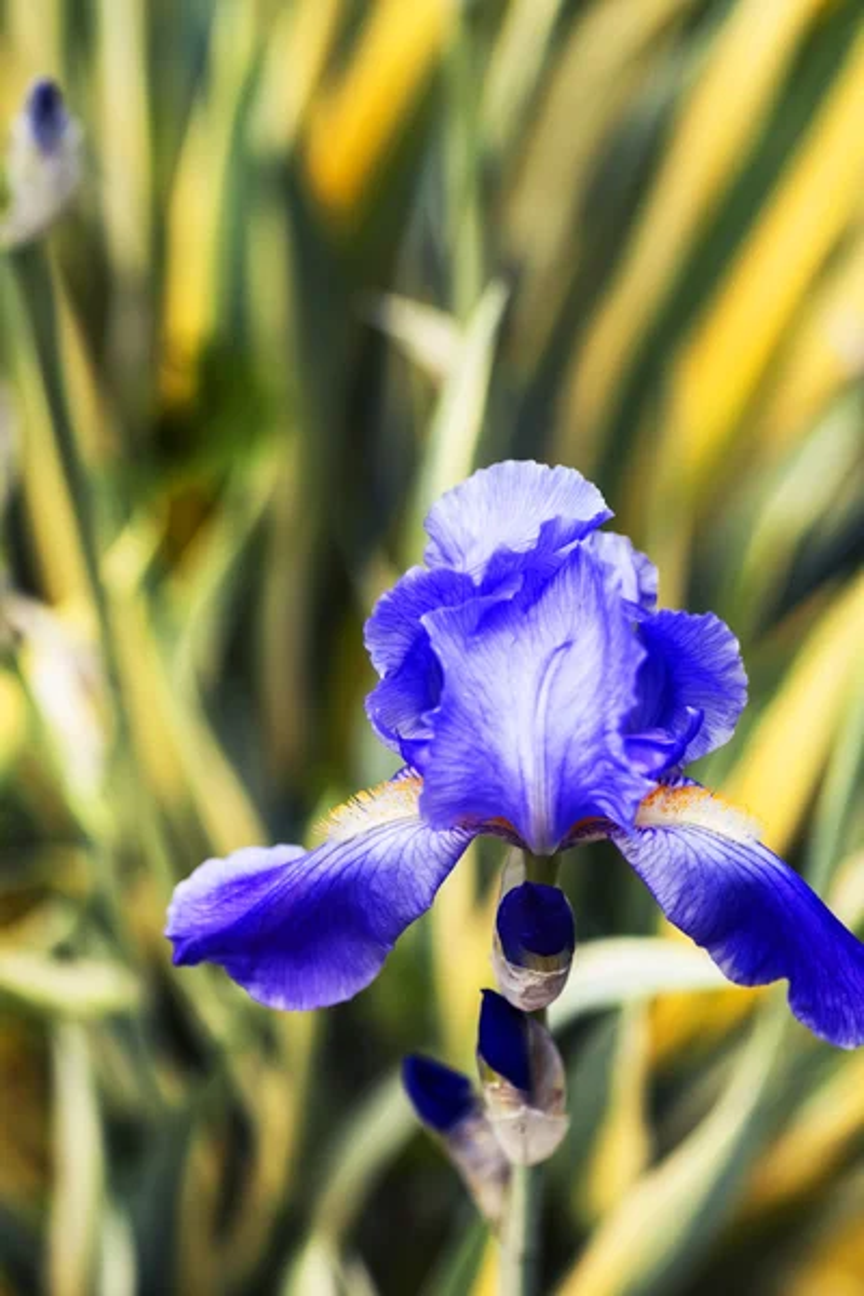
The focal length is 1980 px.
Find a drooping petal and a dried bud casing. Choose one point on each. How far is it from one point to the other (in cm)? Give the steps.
Drooping petal: pixel (316, 901), depth ≈ 35.0 cm
Dried bud casing: pixel (521, 1083), depth ≈ 37.6 cm
Offset in the image plane ≈ 5.3 cm
Depth offset = 37.6 − 35.0 = 2.6 cm
Total distance = √(offset in the image plane² + depth offset²) = √(5.3² + 2.6²) = 5.9 cm
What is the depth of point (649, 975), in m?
0.459
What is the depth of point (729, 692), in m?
0.366
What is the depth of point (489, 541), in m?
0.364
